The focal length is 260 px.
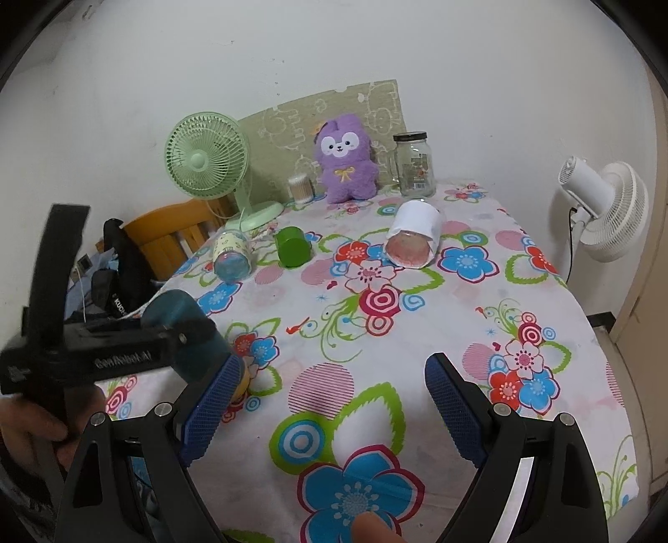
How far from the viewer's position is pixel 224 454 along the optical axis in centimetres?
17.1

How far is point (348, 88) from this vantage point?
0.50 meters

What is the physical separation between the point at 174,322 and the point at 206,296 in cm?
25.4

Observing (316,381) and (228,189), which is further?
(228,189)

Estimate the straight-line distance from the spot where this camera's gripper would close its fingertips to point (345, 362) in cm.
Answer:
10.5

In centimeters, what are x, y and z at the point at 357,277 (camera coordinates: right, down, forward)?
(3.2, -1.0, 33.0)

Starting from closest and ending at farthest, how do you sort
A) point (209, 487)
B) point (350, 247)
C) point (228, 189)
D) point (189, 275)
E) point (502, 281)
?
point (209, 487)
point (502, 281)
point (350, 247)
point (189, 275)
point (228, 189)

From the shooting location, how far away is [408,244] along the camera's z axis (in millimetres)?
299

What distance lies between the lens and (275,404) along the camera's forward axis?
0.678ft

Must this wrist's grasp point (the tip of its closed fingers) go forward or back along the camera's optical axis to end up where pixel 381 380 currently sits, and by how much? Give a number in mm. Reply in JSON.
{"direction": "forward", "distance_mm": 74}

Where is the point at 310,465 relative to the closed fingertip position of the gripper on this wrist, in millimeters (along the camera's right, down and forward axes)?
(-17, 95, 25)

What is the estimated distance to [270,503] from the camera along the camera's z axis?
0.435 ft

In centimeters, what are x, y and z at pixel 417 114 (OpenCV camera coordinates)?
(21.3, -42.6, 50.9)

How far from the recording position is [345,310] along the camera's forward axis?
0.934ft

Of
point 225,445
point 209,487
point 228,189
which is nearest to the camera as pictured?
point 209,487

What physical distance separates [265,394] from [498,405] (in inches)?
7.88

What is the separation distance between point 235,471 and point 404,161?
0.56 meters

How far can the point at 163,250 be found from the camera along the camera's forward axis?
88.0 centimetres

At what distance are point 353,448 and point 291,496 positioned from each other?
0.06 m

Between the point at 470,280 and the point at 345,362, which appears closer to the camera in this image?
the point at 345,362

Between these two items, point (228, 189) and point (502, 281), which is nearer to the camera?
point (502, 281)

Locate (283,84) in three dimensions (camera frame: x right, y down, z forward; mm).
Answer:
(-126, -526, 511)

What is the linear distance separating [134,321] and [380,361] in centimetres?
22.7

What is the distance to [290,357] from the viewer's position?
0.25 m

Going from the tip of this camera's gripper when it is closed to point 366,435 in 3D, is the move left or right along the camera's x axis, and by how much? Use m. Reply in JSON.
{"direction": "right", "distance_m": 0.024}

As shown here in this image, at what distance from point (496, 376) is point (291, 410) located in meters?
0.17

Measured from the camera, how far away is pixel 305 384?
0.22 m
